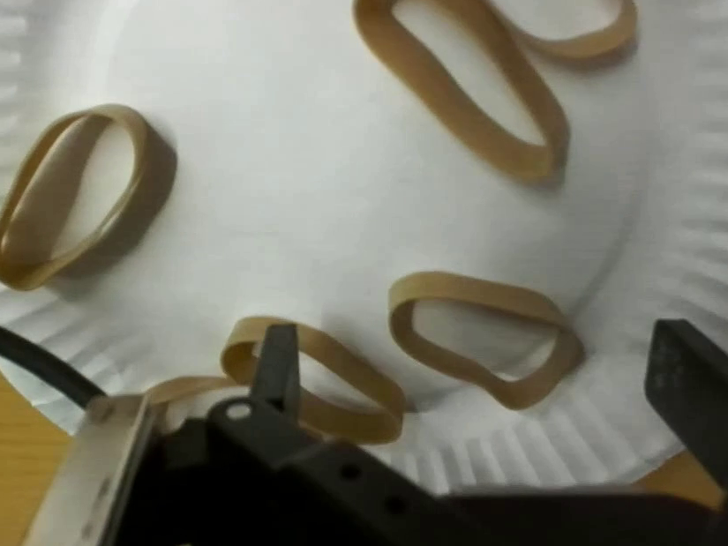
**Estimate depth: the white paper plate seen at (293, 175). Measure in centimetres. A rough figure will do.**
16 centimetres.

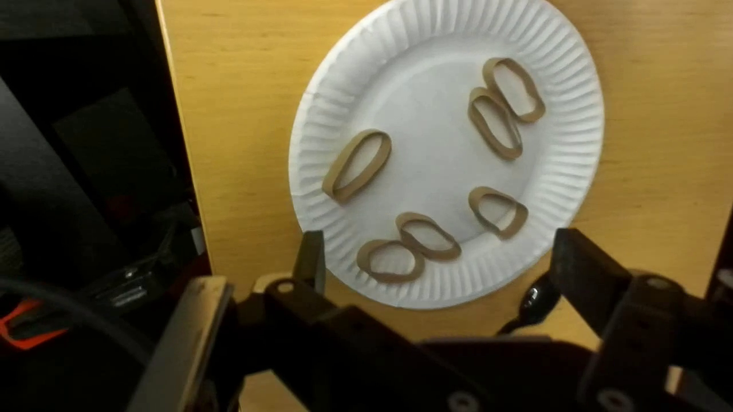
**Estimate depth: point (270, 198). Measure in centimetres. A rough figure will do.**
28 centimetres.

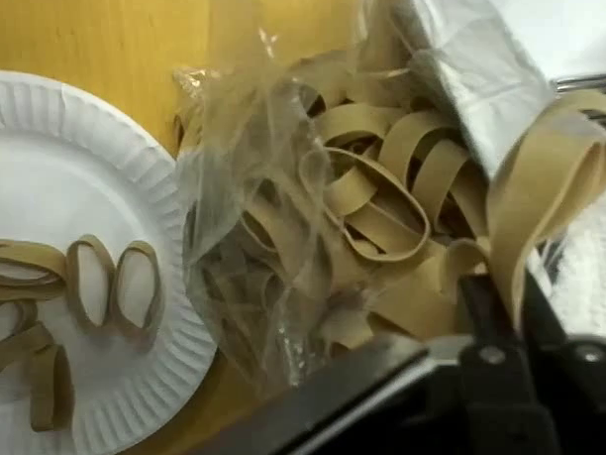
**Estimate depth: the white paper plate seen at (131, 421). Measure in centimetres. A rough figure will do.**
43 centimetres.

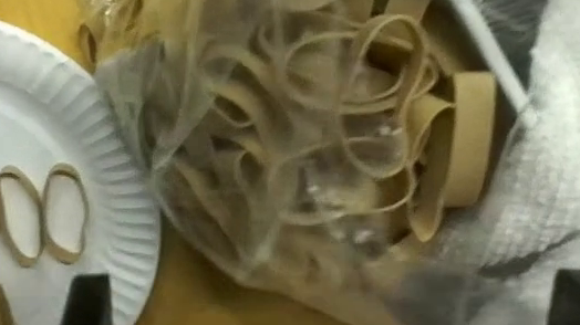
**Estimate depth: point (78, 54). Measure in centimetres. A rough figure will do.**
42 centimetres.

